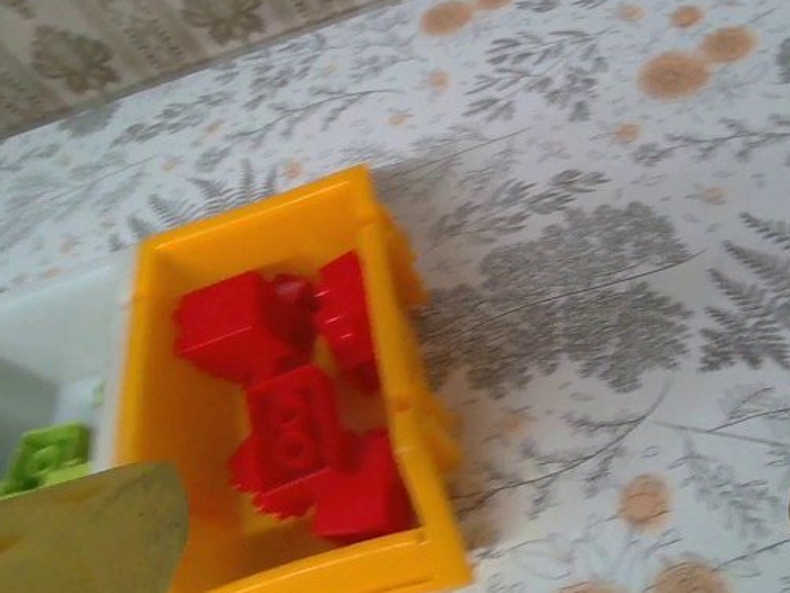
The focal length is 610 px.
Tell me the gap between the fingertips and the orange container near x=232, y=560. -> 228mm
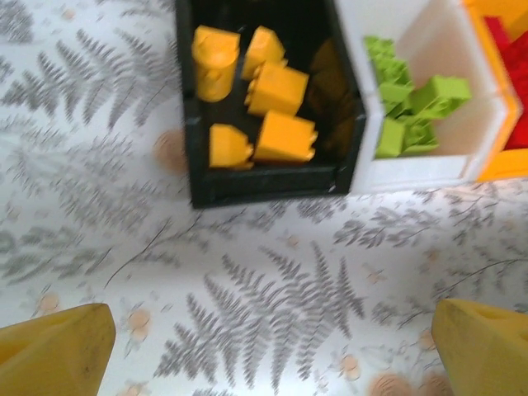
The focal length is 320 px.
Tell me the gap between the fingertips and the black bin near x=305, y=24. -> 265mm
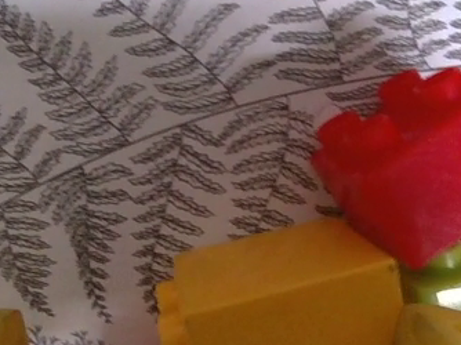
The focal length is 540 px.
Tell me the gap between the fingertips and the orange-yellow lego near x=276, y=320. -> 12mm
